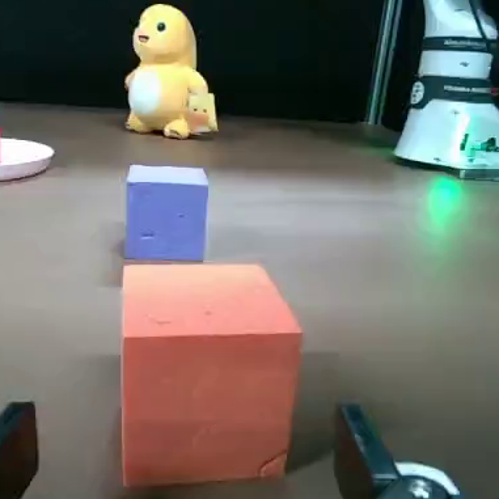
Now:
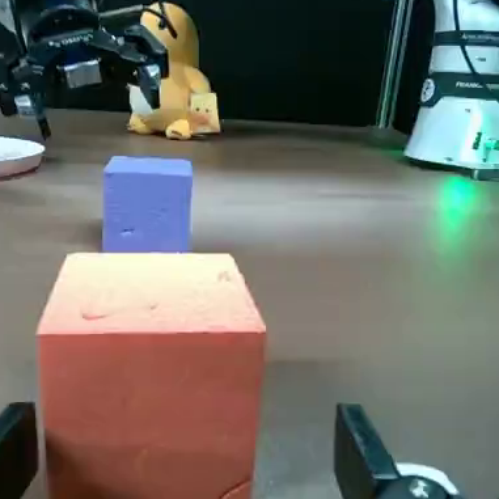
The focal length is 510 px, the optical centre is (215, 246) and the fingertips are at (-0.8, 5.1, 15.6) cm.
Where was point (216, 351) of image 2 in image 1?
[263, 349]
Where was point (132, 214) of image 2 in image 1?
[153, 220]
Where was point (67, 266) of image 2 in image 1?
[127, 278]
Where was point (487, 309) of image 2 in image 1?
[478, 305]
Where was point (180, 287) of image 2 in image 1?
[226, 295]
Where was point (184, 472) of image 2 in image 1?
[231, 447]
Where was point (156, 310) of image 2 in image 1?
[212, 316]
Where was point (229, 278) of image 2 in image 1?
[266, 287]
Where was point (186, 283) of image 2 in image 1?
[231, 292]
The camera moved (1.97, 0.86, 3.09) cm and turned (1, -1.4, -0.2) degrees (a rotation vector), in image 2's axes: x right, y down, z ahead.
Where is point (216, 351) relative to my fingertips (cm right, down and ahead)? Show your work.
Same point in image 1: (263, 349)
Lens distortion: small
Without the rotation = (263, 349) rotated by (-1, 1.4, 0.2) degrees = (275, 359)
Shift in x = 275 - 216 = 59 px
Pixels from centre = 275 - 215 = 60 px
Depth = (focal length · move right - pixels from centre · move ahead) / shift = (510 · 1.97 - 60 · 3.09) / 59 = (1004.7 - 185.4) / 59 = 819.3 / 59 = 13.9 cm
Right of the camera = (x - centre x) · depth / focal length = (216 - 215) · 13.9 / 510 = 0.0 cm
Down from the camera = (y - centre y) · depth / focal length = (351 - 246) · 13.9 / 510 = 2.9 cm
From the fingertips = (right, down, depth) - fingertips = (0.0, 2.9, 13.9) - (-0.8, 5.1, 15.6) = (0.8, -2.2, -1.7) cm
Between the fingers? no
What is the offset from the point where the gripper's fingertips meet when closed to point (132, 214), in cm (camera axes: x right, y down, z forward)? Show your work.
Same point in image 1: (153, 220)
Lens distortion: small
Without the rotation = (153, 220) rotated by (-1, 1.4, 0.2) degrees = (166, 229)
Shift in x = 166 - 132 = 34 px
Pixels from centre = 166 - 215 = -49 px
Depth = (focal length · move right - pixels from centre · move ahead) / shift = (510 · 1.97 - (-49) · 3.09) / 34 = (1004.7 - (-151.41)) / 34 = 1156.11 / 34 = 34.0 cm
Right of the camera = (x - centre x) · depth / focal length = (132 - 215) · 34.0 / 510 = -5.5 cm
Down from the camera = (y - centre y) · depth / focal length = (214 - 246) · 34.0 / 510 = -2.1 cm
From the fingertips = (right, down, depth) - fingertips = (-5.5, -2.1, 34.0) - (-0.8, 5.1, 15.6) = (-4.7, -7.2, 18.4) cm
Between the fingers? no
